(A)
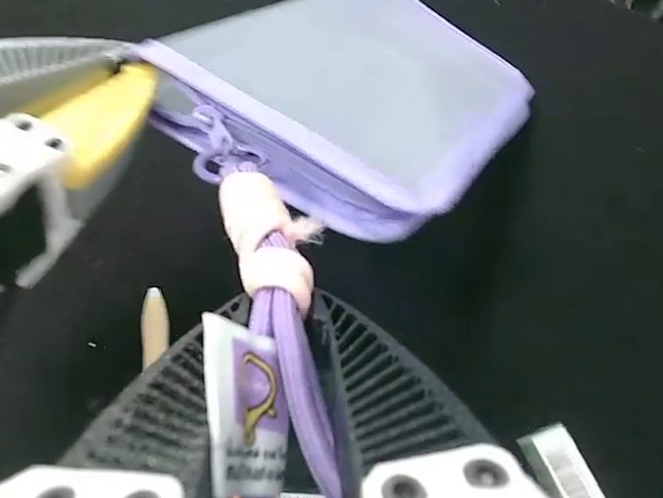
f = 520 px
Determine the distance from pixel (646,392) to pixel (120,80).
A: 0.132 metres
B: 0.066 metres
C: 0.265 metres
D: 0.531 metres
C: 0.265 metres
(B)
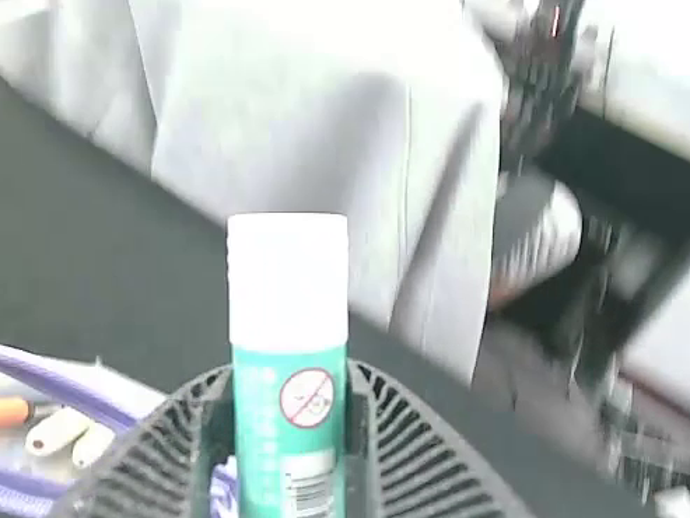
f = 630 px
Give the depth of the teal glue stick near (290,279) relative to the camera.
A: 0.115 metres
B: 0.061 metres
A: 0.115 metres
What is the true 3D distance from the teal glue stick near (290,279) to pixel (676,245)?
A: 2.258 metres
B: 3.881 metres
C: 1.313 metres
C: 1.313 metres
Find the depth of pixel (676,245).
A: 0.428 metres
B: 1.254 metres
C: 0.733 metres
B: 1.254 metres
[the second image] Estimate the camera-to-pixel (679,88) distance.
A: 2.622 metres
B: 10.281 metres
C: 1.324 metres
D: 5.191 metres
C: 1.324 metres
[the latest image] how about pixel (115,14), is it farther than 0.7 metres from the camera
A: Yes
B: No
B: No
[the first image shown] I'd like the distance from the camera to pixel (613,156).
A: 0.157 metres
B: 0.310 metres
B: 0.310 metres
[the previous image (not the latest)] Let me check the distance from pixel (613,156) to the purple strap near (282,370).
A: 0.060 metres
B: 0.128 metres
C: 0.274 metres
C: 0.274 metres
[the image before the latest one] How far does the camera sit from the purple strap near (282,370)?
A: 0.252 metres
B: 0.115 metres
B: 0.115 metres
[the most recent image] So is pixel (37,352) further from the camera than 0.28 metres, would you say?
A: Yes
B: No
A: Yes
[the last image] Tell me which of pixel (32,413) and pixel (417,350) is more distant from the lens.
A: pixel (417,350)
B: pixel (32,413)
A: pixel (417,350)
